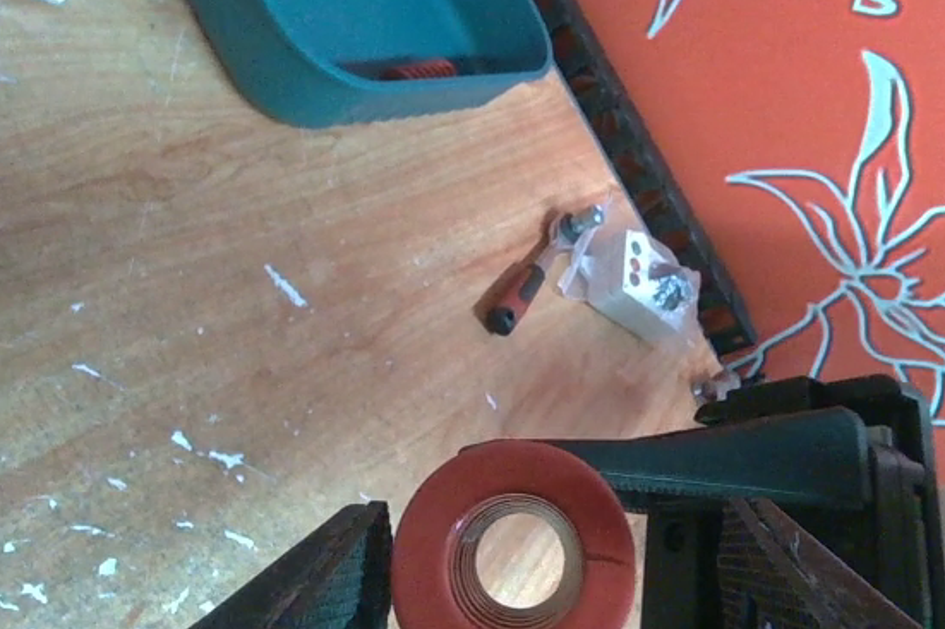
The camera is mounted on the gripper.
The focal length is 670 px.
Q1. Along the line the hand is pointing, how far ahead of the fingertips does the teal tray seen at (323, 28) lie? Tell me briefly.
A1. 37.3 cm.

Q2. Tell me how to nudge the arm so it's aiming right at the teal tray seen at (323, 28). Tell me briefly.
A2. 14.7 cm left and 4.2 cm up, roughly.

